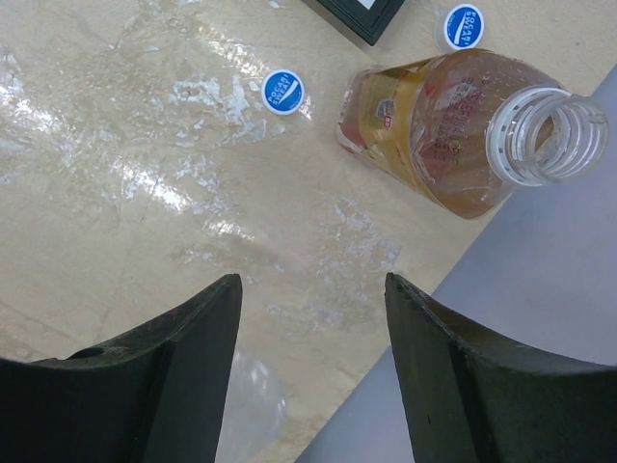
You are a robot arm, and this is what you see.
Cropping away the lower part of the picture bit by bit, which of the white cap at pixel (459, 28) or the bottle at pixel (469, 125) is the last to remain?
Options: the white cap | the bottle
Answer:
the white cap
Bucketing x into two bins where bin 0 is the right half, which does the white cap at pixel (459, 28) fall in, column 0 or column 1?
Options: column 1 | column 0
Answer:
column 0
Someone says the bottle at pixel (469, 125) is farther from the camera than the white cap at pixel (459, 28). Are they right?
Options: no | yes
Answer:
no
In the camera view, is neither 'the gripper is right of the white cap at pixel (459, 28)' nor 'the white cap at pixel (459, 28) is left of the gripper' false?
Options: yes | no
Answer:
no
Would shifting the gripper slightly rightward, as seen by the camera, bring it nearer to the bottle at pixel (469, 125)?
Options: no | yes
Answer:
yes
